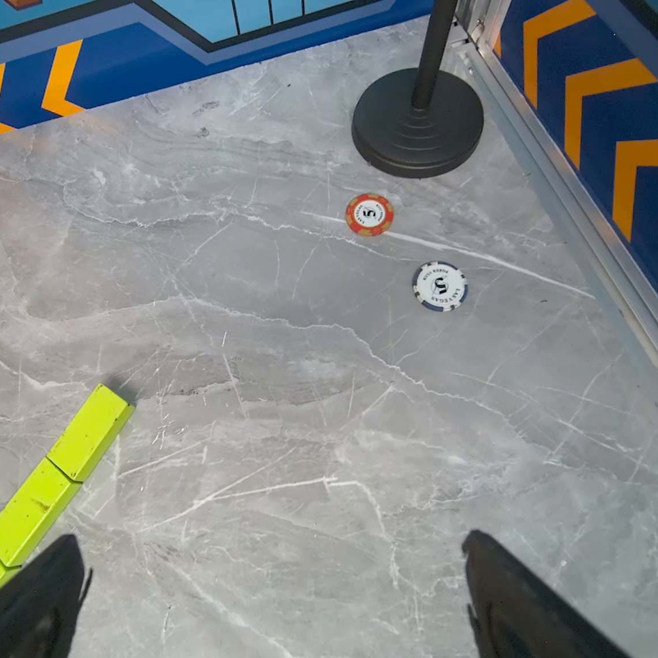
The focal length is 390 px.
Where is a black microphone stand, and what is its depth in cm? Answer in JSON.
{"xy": [416, 125], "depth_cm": 34.3}
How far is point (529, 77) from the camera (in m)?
0.41
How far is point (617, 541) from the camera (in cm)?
23.0
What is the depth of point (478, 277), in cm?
30.1
